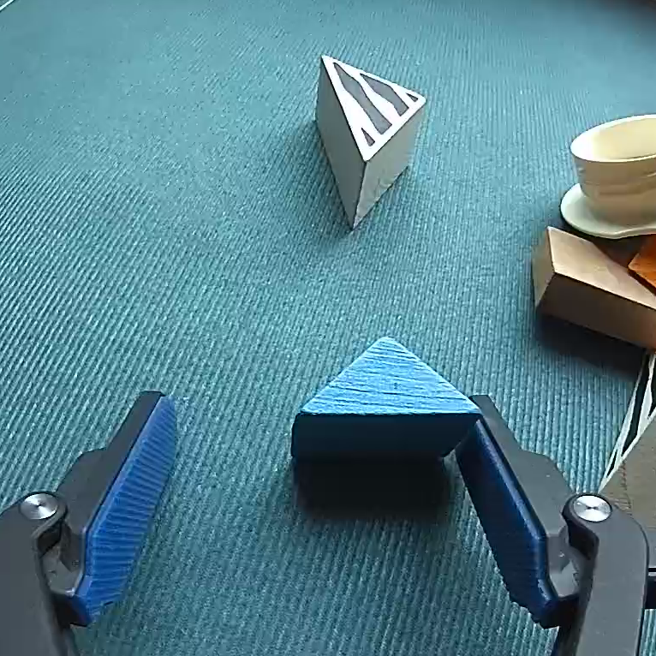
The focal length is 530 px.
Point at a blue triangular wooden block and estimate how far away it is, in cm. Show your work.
Location: (385, 408)
Edges: (312, 397), (466, 397)
Span in pixels = 466 - 312 = 154 px
Real span ≈ 3.1 cm
Depth = focal length * real span / span in pixels = 530 * 3.1 / 154 = 10.7 cm
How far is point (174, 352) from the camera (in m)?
0.14
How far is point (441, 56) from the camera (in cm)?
24.1
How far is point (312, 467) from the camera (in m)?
0.12
